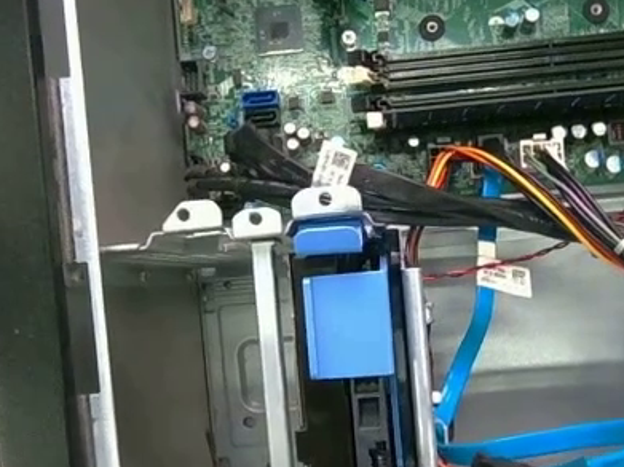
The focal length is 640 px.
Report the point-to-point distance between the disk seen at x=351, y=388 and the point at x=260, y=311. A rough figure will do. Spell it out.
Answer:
Three centimetres
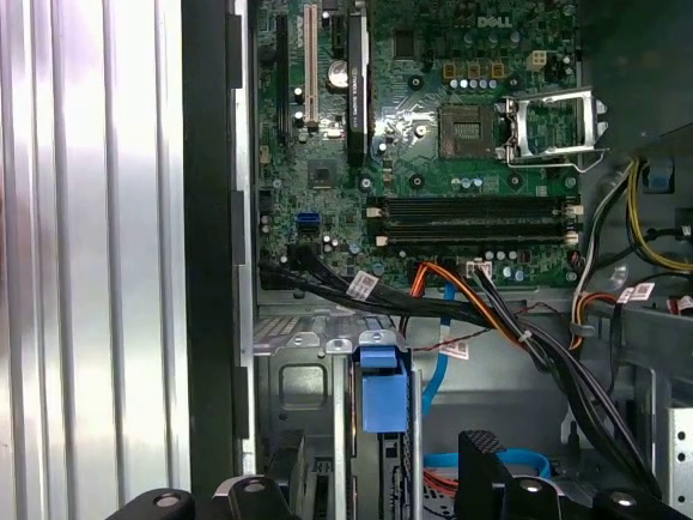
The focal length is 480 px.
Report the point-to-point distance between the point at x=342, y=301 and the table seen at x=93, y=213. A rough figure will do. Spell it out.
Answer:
Twenty-two centimetres
